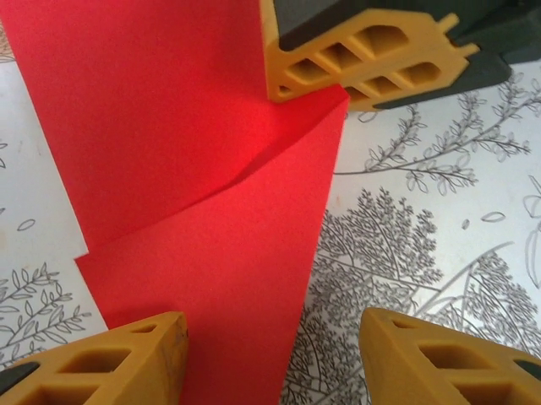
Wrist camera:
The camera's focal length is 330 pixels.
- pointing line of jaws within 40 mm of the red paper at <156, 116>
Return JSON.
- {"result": false}
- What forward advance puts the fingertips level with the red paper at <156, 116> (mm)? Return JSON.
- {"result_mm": 45}
